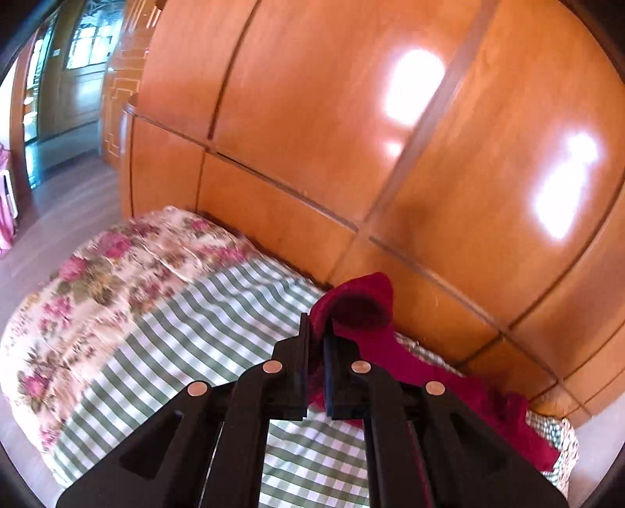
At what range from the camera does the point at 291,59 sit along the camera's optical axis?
28.6cm

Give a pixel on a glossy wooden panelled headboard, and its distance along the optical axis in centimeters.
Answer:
(390, 156), 31.4 centimeters

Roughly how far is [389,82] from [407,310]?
395mm

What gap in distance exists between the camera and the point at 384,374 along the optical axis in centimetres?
7.1

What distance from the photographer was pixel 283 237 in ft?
1.519

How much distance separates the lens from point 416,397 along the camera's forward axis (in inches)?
2.51

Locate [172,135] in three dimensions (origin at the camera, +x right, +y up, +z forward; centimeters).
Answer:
(-32.8, 30.8, 45.3)

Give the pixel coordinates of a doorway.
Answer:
(58, 97)

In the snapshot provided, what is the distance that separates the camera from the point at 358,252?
0.415m

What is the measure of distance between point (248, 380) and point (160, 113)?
659 mm

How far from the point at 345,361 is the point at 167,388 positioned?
0.271m

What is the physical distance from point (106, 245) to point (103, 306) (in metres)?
0.129

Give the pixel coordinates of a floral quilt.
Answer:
[97,273]

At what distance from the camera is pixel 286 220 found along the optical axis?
0.442m

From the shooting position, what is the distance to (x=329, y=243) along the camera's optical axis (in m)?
0.428

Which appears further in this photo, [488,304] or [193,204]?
[193,204]

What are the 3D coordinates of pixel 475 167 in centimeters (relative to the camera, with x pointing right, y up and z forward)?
(24.2, 13.7, 26.4)

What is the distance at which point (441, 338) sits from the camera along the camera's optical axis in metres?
0.420

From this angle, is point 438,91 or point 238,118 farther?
point 238,118

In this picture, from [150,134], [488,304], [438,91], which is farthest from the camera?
[150,134]
